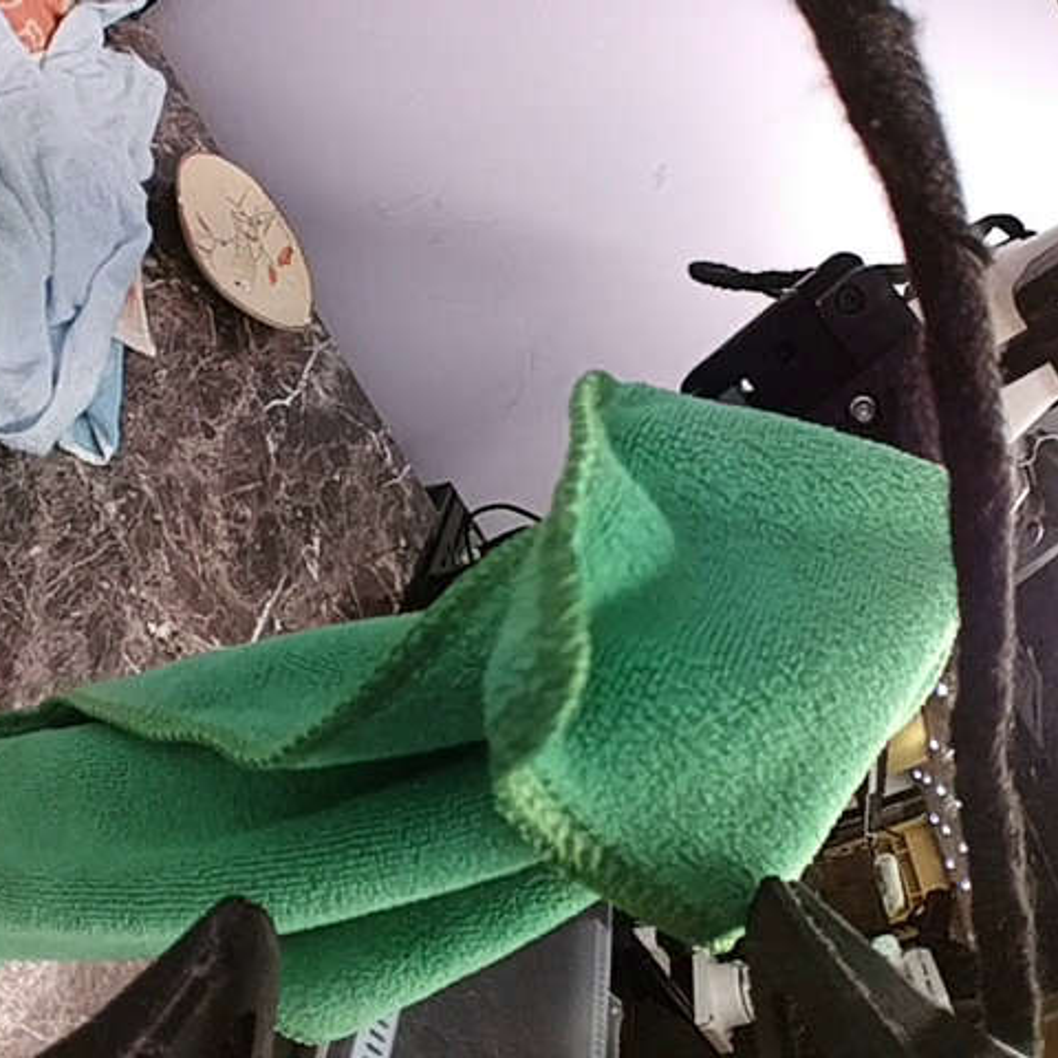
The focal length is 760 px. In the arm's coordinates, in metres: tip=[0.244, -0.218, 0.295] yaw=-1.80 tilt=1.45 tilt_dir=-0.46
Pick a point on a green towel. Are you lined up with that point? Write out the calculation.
Green towel: at (735, 662)
Spot straight below the gripper: (515, 932)
Offset right in the picture: about -0.011 m, after correcting for the viewing angle (in raw pixels, the point is right of the landing spot)
Offset up in the picture: about 0.024 m
Picture right, in the arm's axes = (cos(yaw), sin(yaw)) = (cos(-1.80), sin(-1.80)) = (-0.227, -0.974)
Picture up, in the arm's axes = (-sin(yaw), cos(yaw)) = (0.974, -0.227)
Move = offset right * picture right + offset up * picture up = -0.011 * (-0.227, -0.974) + 0.024 * (0.974, -0.227) = (0.026, 0.005) m
New position = tip + move = (0.244, -0.218) + (0.026, 0.005) = (0.270, -0.213) m
Distance to move = sqrt(0.026^2 + 0.005^2) = 0.026 m
Lined up (within 0.02 m)? 0.026 >= 0.02, so no
